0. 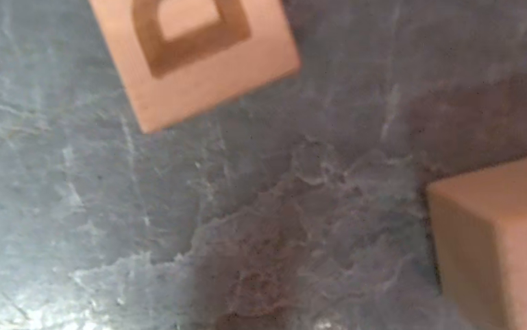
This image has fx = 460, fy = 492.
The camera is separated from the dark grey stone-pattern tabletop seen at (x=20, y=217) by 10.7 centimetres.
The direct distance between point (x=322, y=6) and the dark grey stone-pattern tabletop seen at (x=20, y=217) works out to 8.6 centimetres.
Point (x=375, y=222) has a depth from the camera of 11.8 centimetres.
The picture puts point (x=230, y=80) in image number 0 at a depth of 7.9 centimetres.
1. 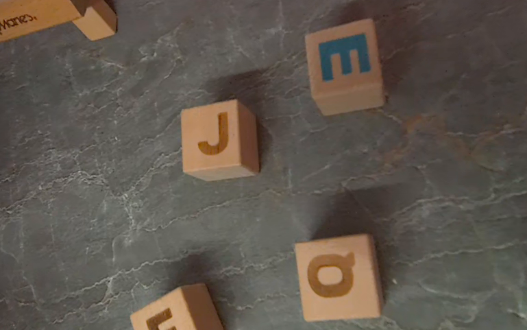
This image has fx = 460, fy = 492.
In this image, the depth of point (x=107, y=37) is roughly 27.3 centimetres.
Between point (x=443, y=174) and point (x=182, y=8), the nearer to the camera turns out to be point (x=443, y=174).
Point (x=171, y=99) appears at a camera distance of 25.5 centimetres.
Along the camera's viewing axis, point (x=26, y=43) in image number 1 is 29.2 centimetres out.
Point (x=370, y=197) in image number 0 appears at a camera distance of 11.7 centimetres.
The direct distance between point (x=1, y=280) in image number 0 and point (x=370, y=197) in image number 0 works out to 9.4 centimetres.
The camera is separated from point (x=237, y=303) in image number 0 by 11.8 centimetres.
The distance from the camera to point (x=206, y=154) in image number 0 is 11.0 centimetres.
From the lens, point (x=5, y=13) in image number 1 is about 22.5 centimetres away.
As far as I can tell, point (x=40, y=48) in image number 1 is 28.8 centimetres from the camera.
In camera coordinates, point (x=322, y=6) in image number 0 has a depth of 10.8 centimetres.
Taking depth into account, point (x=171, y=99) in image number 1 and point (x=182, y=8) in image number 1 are 5.1 centimetres apart.
